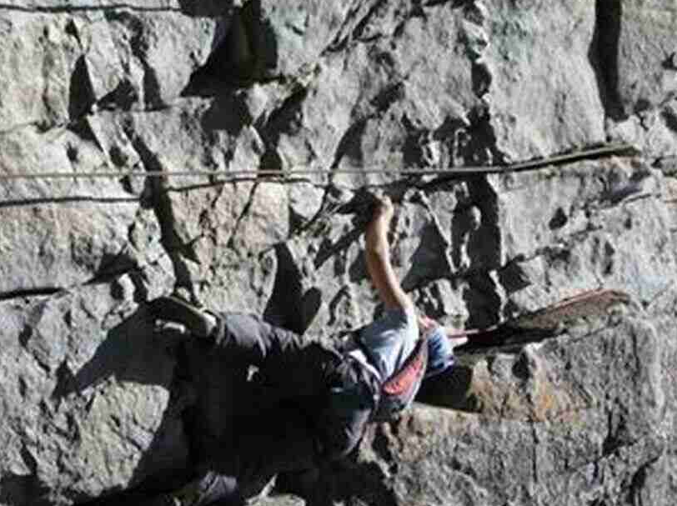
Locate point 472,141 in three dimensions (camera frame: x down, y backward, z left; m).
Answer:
(-0.63, -10.07, -0.75)

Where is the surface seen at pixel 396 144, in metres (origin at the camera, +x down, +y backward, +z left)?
(-0.59, -9.81, -0.32)

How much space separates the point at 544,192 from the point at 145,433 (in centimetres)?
285

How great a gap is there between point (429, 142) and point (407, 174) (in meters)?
0.23

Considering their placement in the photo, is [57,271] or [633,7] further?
[633,7]

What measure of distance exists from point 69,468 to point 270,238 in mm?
1608

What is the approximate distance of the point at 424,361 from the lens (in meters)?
9.39

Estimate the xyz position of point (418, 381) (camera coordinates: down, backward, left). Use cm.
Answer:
(66, -932, -42)

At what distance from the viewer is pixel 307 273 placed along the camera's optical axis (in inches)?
373

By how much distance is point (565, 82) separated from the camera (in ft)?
34.4

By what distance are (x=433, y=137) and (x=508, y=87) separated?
1.95 ft

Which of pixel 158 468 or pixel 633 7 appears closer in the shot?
pixel 158 468

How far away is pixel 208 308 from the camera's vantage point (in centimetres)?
921

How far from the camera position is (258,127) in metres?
9.38

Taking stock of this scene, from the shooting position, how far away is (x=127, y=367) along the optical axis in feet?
29.2

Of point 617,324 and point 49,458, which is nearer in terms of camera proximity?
point 49,458

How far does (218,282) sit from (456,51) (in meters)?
1.94

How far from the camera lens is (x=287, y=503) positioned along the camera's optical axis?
9.42m

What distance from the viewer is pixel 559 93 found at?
10.5 m

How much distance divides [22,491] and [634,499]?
3760mm

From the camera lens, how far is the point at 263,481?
929 cm
